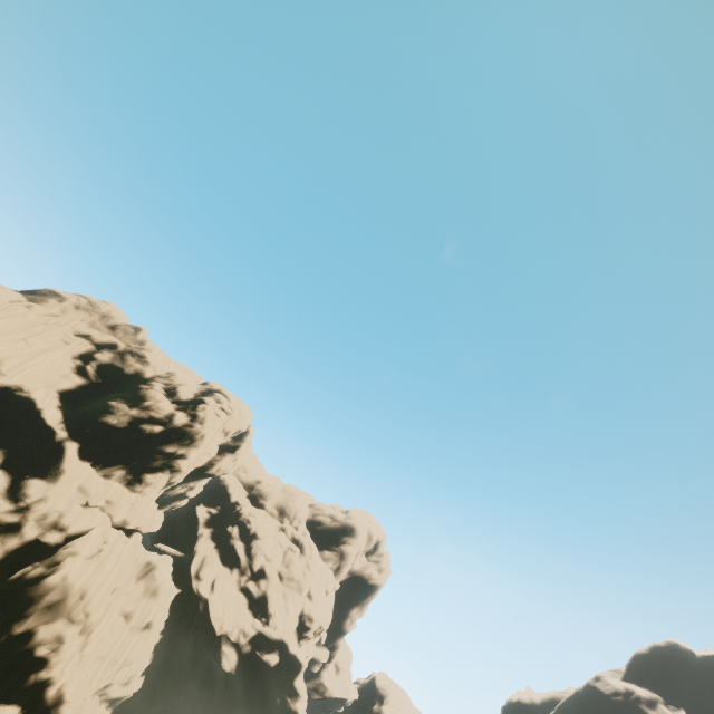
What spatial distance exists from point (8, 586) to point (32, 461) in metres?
10.8

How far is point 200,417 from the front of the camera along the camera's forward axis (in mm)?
44406

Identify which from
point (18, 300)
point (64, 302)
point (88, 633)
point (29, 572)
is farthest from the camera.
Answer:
point (64, 302)

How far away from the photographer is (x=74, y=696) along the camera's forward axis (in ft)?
94.7

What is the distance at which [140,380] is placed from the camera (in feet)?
154

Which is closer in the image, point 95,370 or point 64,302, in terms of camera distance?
point 95,370

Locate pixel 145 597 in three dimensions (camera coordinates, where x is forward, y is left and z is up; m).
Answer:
(37.06, 21.95, -24.96)

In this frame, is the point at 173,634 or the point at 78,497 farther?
the point at 173,634

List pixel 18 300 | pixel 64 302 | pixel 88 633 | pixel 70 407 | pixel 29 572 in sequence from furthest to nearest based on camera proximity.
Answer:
pixel 64 302, pixel 18 300, pixel 70 407, pixel 88 633, pixel 29 572

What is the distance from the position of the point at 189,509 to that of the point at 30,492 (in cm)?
3248

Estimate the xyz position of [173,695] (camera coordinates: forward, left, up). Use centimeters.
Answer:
(3716, 1910, -3524)

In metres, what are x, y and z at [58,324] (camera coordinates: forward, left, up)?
(45.31, 37.88, 4.18)

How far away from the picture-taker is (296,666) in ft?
138

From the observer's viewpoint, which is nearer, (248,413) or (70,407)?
(70,407)

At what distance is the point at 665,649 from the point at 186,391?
311 ft

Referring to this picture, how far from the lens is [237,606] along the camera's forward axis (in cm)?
4588

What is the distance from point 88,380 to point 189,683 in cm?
3599

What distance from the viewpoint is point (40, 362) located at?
39.8m

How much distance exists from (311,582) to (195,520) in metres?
21.0

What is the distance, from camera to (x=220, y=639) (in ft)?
136

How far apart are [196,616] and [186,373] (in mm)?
38153

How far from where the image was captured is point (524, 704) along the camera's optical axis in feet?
262

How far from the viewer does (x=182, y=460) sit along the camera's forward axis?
4212cm
